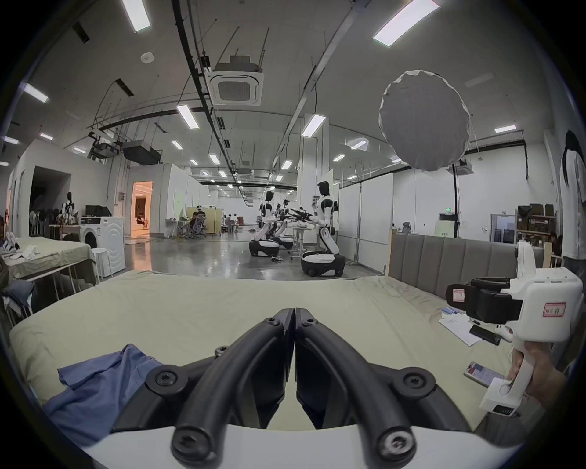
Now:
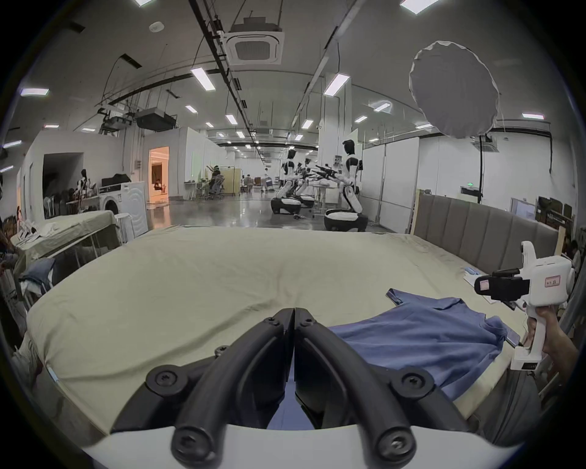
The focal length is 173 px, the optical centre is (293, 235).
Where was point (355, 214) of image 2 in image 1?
[332, 256]
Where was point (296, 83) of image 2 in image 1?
[277, 124]
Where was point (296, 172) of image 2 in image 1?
[275, 213]
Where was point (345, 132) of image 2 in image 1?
[322, 171]
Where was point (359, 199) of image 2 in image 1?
[337, 239]
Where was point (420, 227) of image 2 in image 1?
[394, 268]
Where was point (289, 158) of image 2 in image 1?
[267, 200]
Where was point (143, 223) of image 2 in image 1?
[120, 260]
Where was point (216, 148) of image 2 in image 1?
[199, 186]
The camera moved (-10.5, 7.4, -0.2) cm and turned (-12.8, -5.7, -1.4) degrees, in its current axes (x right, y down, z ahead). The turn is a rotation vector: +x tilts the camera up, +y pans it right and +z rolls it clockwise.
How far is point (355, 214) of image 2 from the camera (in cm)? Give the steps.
Match in image 1: (332, 256)
Lens distortion: small
Corrected for the turn = (332, 256) rotated by (12.8, 5.7, 1.4) degrees = (350, 218)
Parallax in x = 350 - 355 = -5 px, too small to triangulate
Depth ~ 267.4 cm
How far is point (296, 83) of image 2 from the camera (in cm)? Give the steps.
Match in image 1: (277, 124)
Lens distortion: too large to triangulate
Depth ~ 518.1 cm
